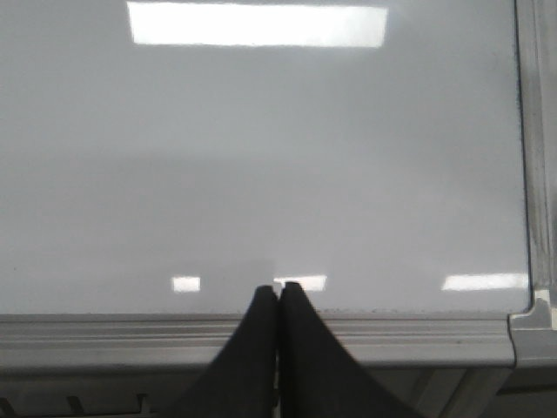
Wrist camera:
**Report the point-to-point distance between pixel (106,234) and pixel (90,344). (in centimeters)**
4.2

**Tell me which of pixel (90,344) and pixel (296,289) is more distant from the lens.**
pixel (90,344)

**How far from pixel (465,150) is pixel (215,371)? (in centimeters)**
17.1

